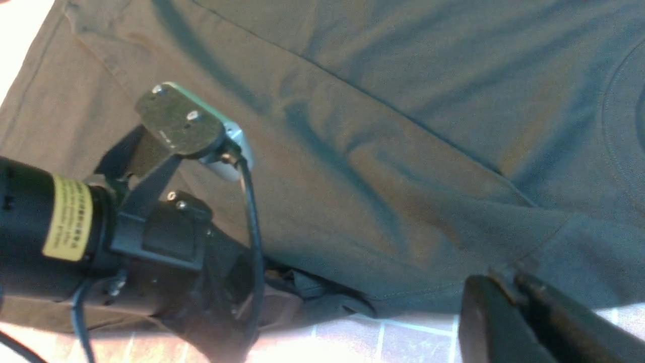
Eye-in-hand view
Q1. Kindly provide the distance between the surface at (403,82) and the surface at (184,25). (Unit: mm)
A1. 242 mm

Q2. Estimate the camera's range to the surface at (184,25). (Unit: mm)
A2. 474 mm

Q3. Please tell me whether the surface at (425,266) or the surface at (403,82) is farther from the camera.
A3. the surface at (403,82)

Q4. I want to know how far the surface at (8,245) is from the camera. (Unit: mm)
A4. 189 mm

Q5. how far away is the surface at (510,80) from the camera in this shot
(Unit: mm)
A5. 368 mm

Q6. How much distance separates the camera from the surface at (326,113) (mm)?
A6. 395 mm

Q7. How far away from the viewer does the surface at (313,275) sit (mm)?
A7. 346 mm

